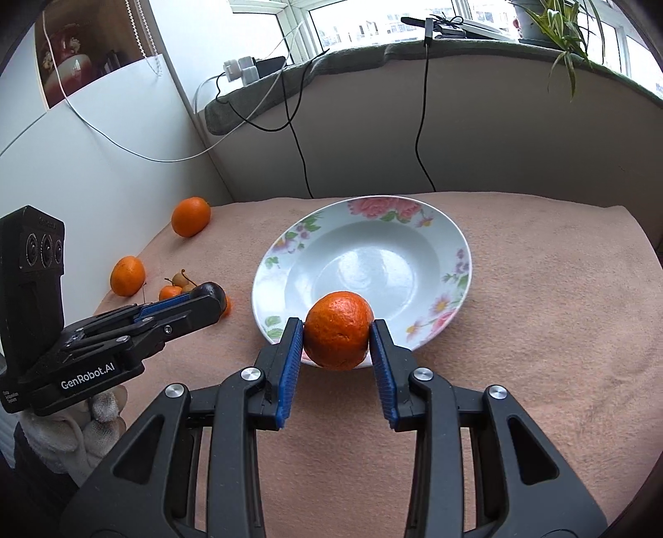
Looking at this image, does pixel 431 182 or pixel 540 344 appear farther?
pixel 431 182

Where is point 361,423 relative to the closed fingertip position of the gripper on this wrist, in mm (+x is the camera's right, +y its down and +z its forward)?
(16, 64, 7)

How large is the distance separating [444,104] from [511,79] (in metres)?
0.124

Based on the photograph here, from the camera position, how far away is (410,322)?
0.162 metres

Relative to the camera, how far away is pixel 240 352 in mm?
203

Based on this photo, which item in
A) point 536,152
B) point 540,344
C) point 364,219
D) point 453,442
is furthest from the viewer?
point 536,152

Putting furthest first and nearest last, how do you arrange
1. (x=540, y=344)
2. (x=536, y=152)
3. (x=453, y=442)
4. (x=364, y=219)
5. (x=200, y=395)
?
1. (x=536, y=152)
2. (x=364, y=219)
3. (x=540, y=344)
4. (x=200, y=395)
5. (x=453, y=442)

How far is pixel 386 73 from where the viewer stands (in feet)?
0.995

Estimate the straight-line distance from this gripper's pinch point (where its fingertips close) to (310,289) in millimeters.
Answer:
100

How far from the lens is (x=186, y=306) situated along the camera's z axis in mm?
133

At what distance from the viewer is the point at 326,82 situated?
0.341 meters

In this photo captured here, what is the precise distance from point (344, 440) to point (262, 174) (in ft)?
1.743

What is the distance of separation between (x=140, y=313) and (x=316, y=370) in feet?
0.458

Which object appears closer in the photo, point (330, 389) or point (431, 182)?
point (330, 389)

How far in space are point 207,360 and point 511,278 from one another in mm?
277

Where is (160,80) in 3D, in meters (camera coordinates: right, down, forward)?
(-0.392, -0.410, 0.364)

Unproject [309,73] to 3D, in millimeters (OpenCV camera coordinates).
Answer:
(-40, -309, 334)

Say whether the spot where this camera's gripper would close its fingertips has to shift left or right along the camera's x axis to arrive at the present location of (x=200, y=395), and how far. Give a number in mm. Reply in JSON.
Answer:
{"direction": "left", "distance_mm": 45}

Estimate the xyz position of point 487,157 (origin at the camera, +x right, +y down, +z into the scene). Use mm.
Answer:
(249, -170, 334)

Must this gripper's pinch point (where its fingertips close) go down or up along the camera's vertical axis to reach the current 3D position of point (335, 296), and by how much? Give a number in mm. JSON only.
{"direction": "up", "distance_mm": 20}

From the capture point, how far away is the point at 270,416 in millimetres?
63

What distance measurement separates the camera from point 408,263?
0.214 m

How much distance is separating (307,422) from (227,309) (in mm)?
142

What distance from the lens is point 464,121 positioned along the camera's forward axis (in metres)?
0.312

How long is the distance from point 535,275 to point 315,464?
0.221 m

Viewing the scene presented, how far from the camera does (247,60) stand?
0.390 m

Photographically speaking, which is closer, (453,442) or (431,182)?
(453,442)
